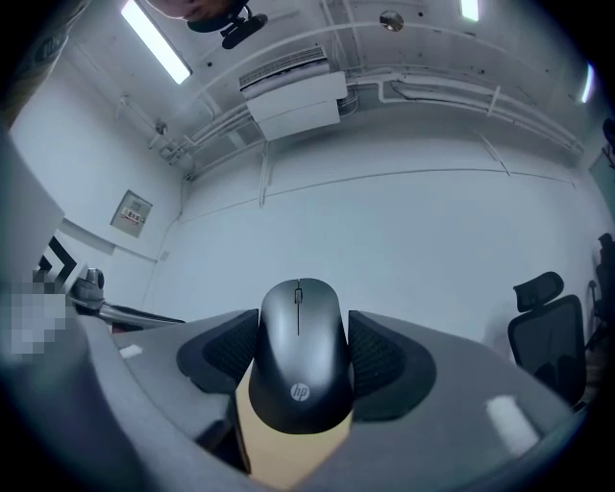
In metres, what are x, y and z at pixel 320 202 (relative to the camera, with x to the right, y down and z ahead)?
(0.114, -0.307, 1.119)

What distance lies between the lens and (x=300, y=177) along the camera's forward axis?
130.6 cm

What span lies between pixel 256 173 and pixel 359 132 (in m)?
1.270

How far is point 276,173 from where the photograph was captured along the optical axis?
4.754 feet

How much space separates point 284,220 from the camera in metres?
1.160

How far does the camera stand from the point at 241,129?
5.053 feet

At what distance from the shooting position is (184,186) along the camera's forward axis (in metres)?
1.998

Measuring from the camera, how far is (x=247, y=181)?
1.560 m

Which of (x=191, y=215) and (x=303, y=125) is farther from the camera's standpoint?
(x=191, y=215)

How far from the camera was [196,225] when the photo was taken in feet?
5.282

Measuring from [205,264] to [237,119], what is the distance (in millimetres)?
1692

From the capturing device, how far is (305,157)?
1.410m

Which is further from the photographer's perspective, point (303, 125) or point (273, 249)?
point (303, 125)

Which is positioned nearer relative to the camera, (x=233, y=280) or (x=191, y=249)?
(x=233, y=280)

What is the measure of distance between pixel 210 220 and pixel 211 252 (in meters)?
0.443

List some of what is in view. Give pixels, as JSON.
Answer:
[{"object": "air conditioner", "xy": [293, 100]}, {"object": "dark grey computer mouse", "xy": [299, 354]}]

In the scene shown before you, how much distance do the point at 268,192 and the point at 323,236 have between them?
2.459 feet

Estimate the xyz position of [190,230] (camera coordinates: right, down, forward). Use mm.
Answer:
(-1519, -146, 1627)
